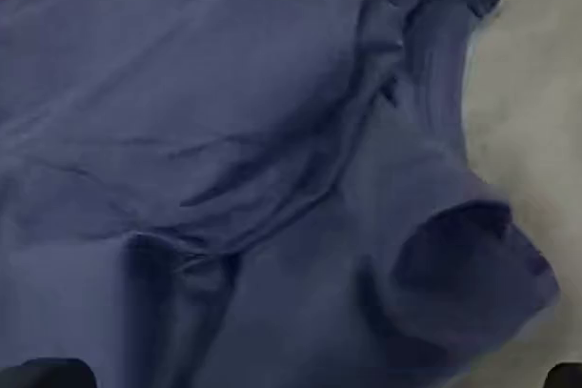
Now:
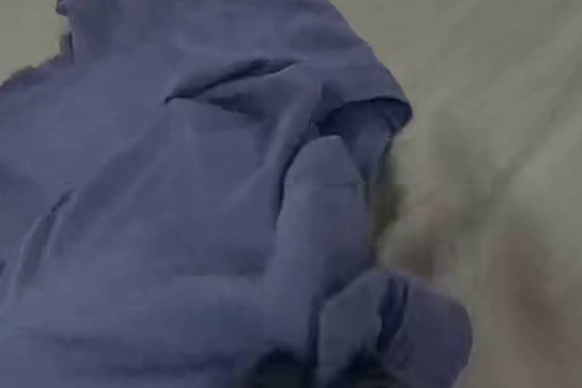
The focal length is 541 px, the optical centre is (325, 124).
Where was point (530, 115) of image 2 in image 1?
out of view
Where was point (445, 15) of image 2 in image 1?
out of view
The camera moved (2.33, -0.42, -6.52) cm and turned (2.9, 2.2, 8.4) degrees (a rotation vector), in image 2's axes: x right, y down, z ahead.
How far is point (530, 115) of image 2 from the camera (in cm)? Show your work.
Same point in image 1: out of view, so can't triangulate
Estimated depth: about 22.9 cm
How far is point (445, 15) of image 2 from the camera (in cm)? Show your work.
Same point in image 1: out of view, so can't triangulate
Estimated depth: about 28.7 cm
